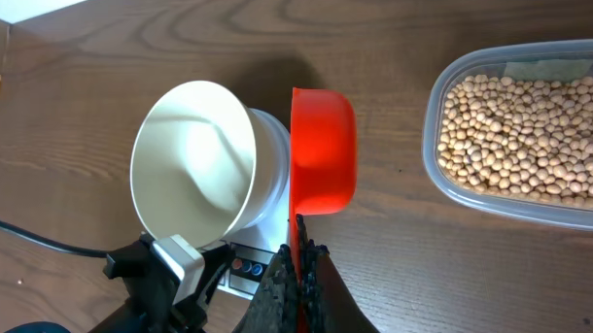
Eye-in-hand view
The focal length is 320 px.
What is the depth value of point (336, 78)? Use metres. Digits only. 0.356
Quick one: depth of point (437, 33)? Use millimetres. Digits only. 313
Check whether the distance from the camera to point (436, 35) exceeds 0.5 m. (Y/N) N.
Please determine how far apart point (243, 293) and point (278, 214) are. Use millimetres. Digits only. 105
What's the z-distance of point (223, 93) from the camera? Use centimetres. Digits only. 30.1
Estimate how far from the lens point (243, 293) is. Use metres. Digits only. 0.365
